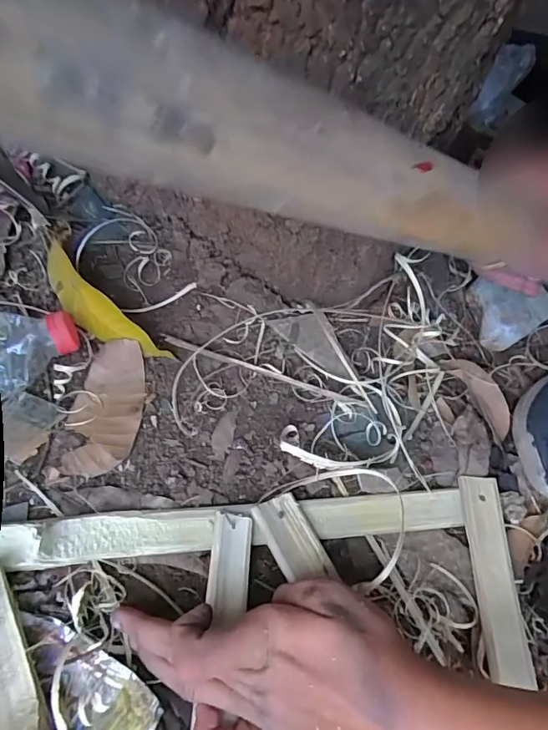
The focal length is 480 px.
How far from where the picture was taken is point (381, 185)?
182 mm

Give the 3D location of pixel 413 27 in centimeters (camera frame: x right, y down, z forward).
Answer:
(6.9, -16.7, 23.6)

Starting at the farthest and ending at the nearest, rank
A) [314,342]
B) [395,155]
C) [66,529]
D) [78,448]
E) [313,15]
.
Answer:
1. [314,342]
2. [78,448]
3. [66,529]
4. [313,15]
5. [395,155]

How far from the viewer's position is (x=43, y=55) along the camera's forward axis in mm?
104

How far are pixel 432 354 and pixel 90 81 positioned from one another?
0.374 meters

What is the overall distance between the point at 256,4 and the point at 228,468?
28.0 centimetres

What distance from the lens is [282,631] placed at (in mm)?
243

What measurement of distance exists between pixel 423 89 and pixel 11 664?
0.384m

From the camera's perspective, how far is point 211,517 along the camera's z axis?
0.321 m

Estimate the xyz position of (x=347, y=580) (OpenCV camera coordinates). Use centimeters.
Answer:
(5.0, 14.7, 32.6)

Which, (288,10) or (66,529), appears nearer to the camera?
(288,10)

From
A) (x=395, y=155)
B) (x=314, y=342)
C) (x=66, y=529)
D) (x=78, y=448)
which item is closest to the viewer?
(x=395, y=155)

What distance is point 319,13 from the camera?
240mm

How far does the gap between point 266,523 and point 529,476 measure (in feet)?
0.655

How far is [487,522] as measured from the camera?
342 mm

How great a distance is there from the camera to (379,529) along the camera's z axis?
33.5 centimetres

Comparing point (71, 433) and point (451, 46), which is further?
point (71, 433)

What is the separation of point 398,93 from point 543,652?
36.6 cm

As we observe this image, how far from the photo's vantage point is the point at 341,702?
230 mm

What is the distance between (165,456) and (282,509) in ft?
0.296

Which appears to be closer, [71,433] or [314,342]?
[71,433]

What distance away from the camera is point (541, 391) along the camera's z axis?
37.9cm

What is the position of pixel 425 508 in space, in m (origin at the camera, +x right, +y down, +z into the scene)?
(0.111, 0.105, 0.349)
